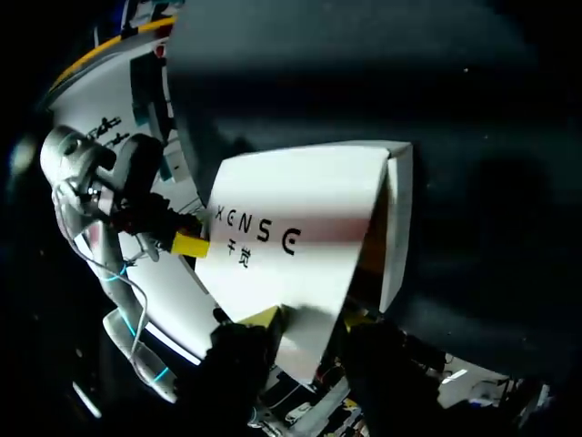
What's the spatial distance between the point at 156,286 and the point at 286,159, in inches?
They're about 139.7 in apart.
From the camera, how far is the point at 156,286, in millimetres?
2457 mm or so.
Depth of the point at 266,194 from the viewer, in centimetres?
Somewhere near 15.6 cm.
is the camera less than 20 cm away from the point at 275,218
yes
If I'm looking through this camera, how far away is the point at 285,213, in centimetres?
It's about 13.7 cm away.
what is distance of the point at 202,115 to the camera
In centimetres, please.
About 29.2 cm from the camera.
